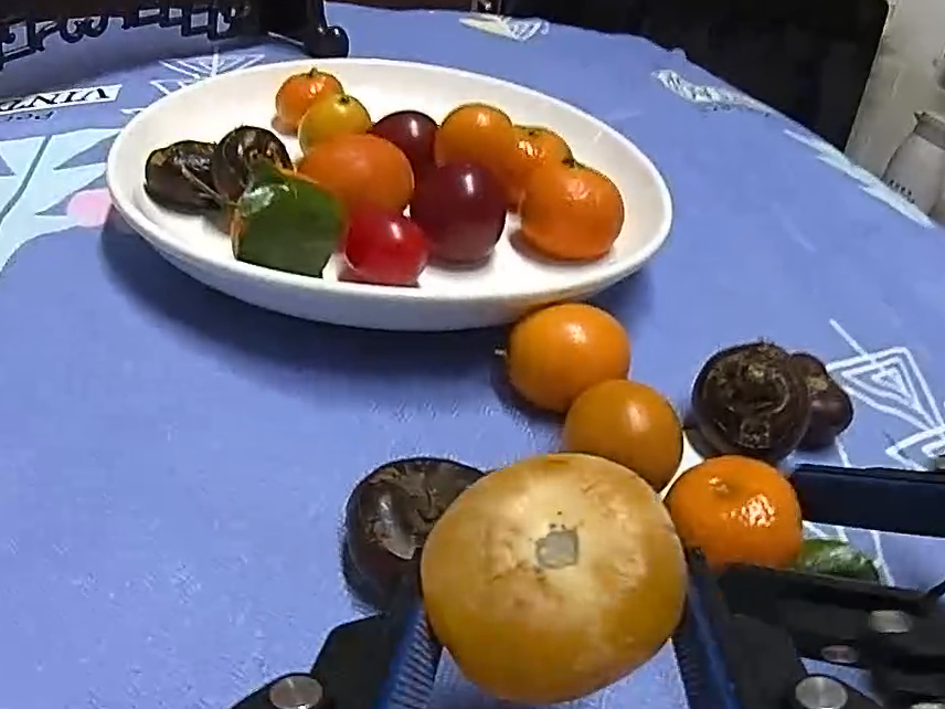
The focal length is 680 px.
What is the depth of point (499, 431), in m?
0.217
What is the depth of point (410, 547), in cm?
15.3
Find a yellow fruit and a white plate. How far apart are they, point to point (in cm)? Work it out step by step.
Yellow fruit: pixel (555, 571), depth ≈ 9.6 cm
White plate: pixel (495, 292), depth ≈ 20.7 cm
Difference across the image ≈ 6.1 cm
Depth difference = 20.7 − 9.6 = 11.1 cm
Total distance = √(difference across the image² + depth difference²) = √(6.1² + 11.1²) = 12.7 cm
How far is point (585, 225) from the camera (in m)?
0.272
